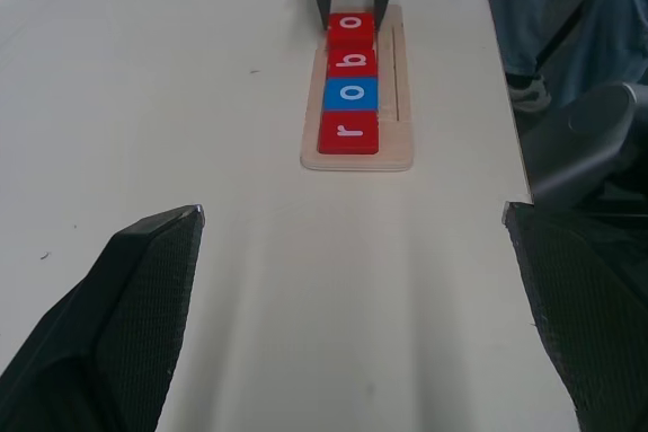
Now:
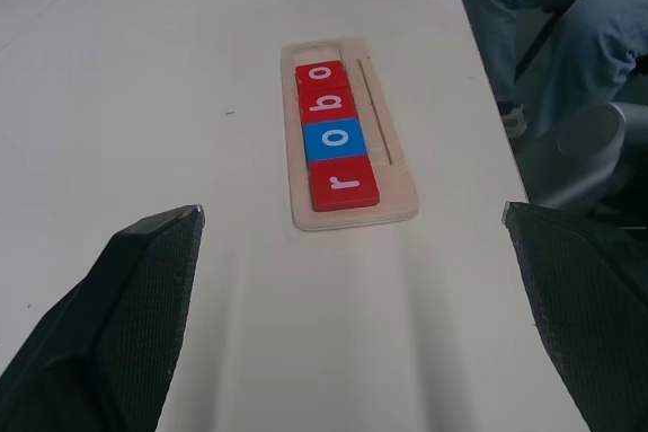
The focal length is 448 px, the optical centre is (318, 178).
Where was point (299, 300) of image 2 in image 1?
[298, 231]
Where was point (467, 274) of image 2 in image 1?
[451, 221]
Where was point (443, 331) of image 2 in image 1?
[423, 266]
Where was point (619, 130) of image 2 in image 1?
[628, 110]
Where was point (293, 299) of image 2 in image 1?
[294, 230]
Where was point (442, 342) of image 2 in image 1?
[420, 275]
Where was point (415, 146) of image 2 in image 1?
[420, 105]
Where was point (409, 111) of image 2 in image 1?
[419, 72]
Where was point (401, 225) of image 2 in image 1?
[398, 174]
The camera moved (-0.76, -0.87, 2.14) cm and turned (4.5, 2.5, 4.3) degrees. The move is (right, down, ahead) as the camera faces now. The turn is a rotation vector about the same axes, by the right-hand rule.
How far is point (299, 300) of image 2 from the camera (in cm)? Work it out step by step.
In image 1: (298, 231)
Lens distortion: small
Without the rotation = (298, 231) rotated by (-4.5, -2.5, -4.3) degrees = (283, 269)
Disparity in y = 269 − 300 = -31 px
Pixels from centre = 269 − 178 = 91 px
Depth = (focal length × move down − pixels from centre × move ahead) / disparity = (448 × (-0.87) − 91 × 2.14) / (-31) = (-389.76 − 194.74) / (-31) = -584.5 / (-31) = 18.9 cm
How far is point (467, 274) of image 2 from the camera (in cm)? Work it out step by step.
In image 1: (451, 221)
Lens distortion: small
Without the rotation = (451, 221) rotated by (-4.5, -2.5, -4.3) degrees = (435, 247)
Disparity in x = 435 − 467 = -32 px
Pixels from centre = 435 − 318 = 117 px
Depth = (focal length × move right − pixels from centre × move ahead) / disparity = (448 × (-0.76) − 117 × 2.14) / (-32) = (-340.48 − 250.38) / (-32) = -590.86 / (-32) = 18.5 cm
